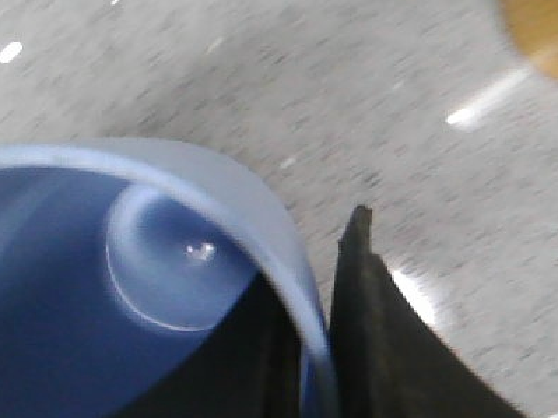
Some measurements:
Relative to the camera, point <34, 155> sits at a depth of 0.091 meters.
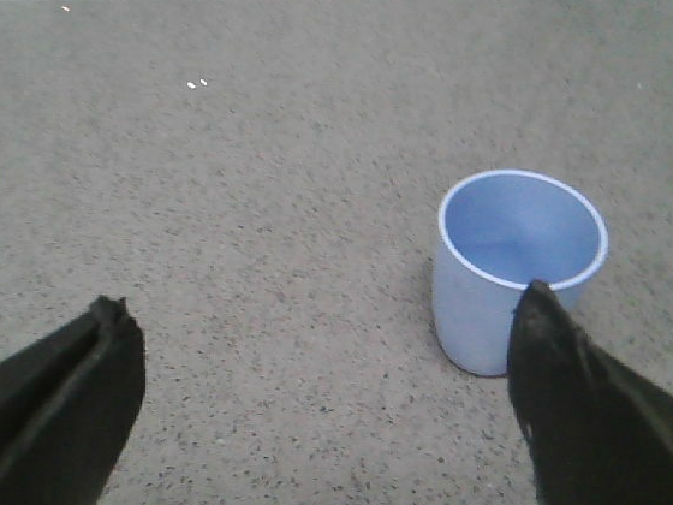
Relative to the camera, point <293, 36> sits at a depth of 0.606 meters.
